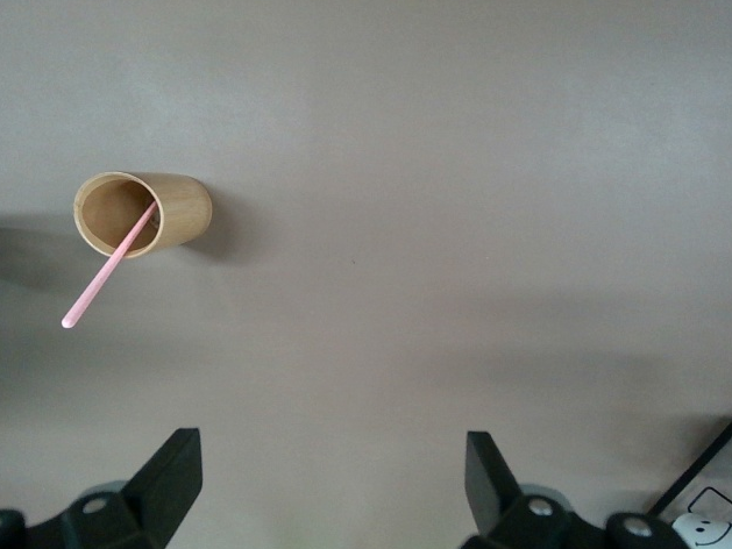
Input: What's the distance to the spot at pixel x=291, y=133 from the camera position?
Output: About 51 cm.
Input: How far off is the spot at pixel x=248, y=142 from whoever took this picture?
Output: About 51 cm.
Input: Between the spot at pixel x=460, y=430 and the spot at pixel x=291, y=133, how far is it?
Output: About 42 cm.
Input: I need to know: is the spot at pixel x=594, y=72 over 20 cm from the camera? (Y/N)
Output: Y.
